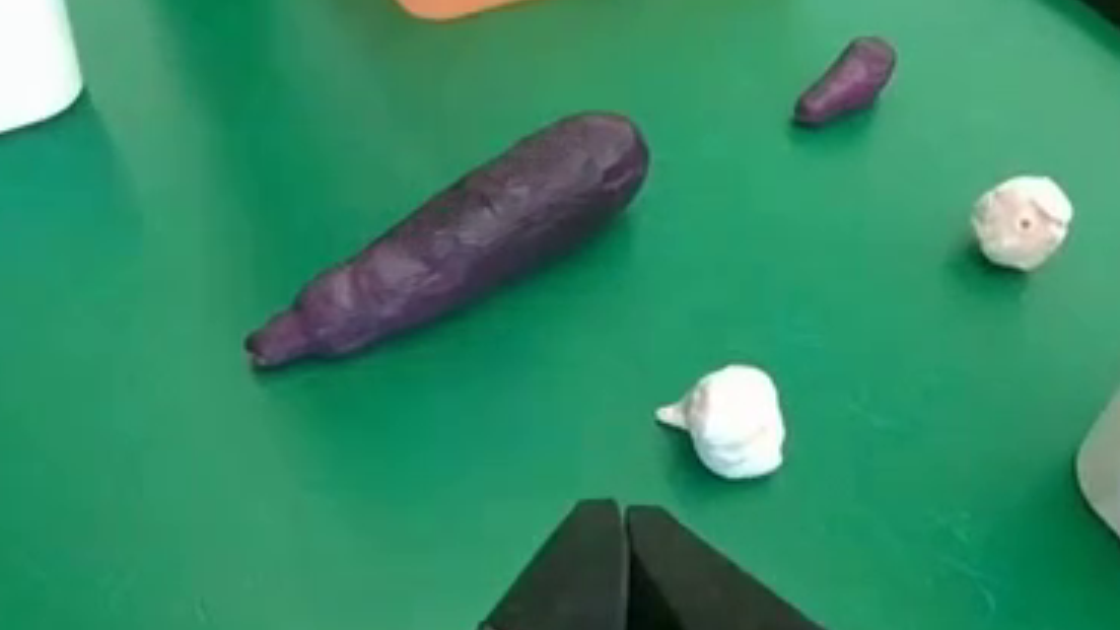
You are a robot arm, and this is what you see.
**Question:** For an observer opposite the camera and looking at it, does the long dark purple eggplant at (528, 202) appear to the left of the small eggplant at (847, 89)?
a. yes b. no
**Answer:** b. no

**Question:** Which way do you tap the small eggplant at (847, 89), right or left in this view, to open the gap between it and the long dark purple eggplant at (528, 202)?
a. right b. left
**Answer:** a. right

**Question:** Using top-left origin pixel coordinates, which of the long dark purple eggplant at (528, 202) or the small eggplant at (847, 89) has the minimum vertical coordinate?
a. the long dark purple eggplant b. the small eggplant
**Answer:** b. the small eggplant

